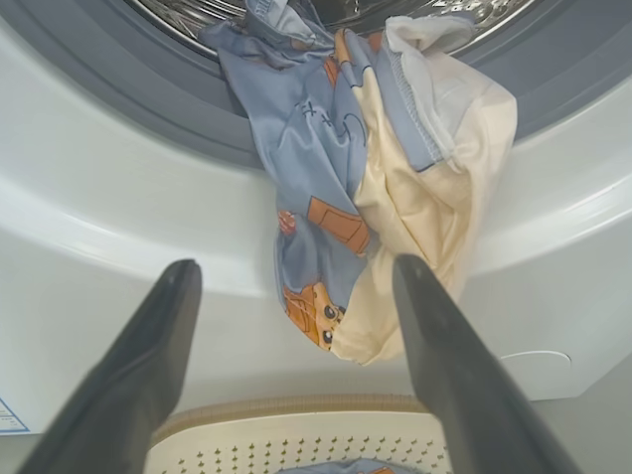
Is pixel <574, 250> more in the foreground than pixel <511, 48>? no
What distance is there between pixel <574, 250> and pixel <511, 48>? about 5.0 inches
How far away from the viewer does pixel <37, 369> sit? about 12.5 inches
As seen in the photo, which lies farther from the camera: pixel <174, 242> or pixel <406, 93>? pixel <174, 242>
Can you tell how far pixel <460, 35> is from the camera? about 10.4 inches
